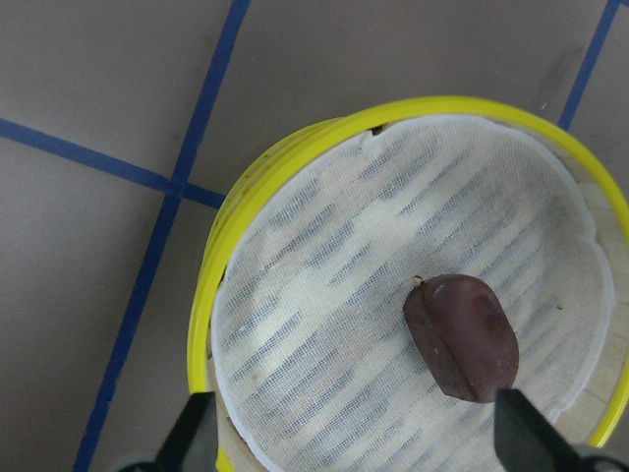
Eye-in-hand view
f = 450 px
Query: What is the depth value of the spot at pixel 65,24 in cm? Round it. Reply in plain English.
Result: In this image, the depth of the spot at pixel 65,24 is roughly 26 cm.
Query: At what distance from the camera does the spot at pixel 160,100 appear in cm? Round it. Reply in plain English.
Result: The z-distance from the camera to the spot at pixel 160,100 is 28 cm.
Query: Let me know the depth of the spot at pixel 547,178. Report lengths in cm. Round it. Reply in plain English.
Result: The distance between the lens and the spot at pixel 547,178 is 23 cm.
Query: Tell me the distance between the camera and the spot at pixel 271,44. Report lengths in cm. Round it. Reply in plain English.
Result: Relative to the camera, the spot at pixel 271,44 sits at a depth of 29 cm.
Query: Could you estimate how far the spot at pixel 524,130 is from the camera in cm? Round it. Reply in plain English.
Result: The distance from the camera to the spot at pixel 524,130 is 21 cm.
